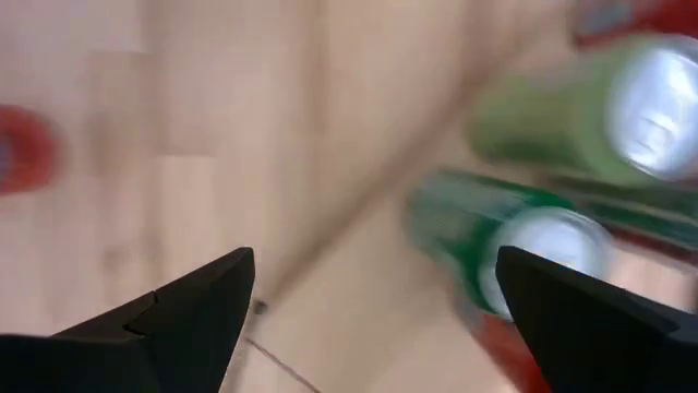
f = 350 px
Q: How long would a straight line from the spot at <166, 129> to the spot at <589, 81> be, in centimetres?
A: 27.7 centimetres
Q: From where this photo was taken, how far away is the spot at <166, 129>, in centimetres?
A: 27.8 centimetres
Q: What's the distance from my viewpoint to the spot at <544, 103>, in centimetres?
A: 17.5 centimetres
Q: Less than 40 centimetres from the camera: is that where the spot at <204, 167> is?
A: yes
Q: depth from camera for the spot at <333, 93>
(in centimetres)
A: 29.0 centimetres
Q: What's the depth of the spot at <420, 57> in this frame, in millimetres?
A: 293 millimetres
